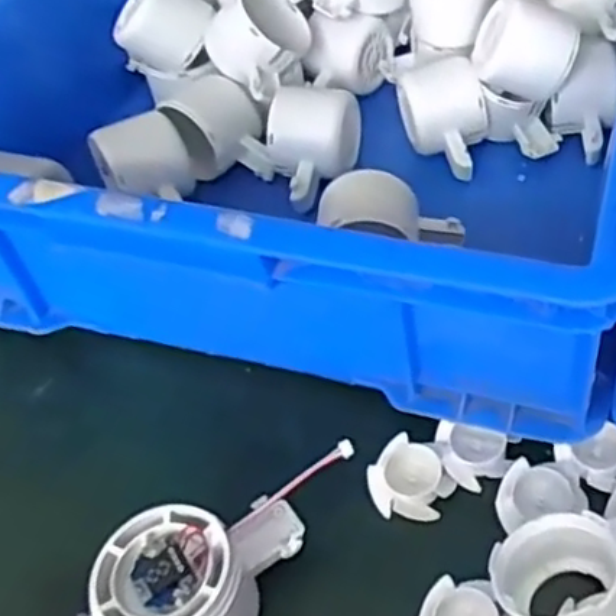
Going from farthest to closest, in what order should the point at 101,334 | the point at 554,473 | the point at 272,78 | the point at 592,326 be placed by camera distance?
1. the point at 272,78
2. the point at 101,334
3. the point at 554,473
4. the point at 592,326

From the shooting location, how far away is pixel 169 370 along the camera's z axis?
0.489 metres

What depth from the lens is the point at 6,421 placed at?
1.576 feet

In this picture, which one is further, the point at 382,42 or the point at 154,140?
the point at 382,42

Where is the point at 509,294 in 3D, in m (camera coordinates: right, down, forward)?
(0.083, -0.006, 0.336)

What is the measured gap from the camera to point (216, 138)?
1.780 ft

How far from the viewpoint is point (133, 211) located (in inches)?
15.15

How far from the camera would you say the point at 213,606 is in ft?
1.123

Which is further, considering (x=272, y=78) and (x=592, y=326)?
(x=272, y=78)

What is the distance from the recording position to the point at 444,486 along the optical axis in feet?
1.298

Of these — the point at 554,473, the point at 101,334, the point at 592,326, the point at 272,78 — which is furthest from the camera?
the point at 272,78

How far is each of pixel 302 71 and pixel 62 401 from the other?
271 mm

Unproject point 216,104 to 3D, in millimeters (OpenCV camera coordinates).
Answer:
(-59, -135, 557)

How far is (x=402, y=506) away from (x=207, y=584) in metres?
0.101

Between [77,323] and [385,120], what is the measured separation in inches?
9.45

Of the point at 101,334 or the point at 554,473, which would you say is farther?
the point at 101,334

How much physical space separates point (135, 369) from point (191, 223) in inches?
5.77

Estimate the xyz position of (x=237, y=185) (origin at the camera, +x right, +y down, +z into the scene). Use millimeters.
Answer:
(-45, -83, 567)

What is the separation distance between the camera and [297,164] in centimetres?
53.3

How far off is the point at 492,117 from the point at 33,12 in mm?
317

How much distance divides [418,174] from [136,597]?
0.316 metres

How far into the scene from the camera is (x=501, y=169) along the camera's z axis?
1.764ft

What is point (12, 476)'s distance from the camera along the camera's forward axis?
1.511ft
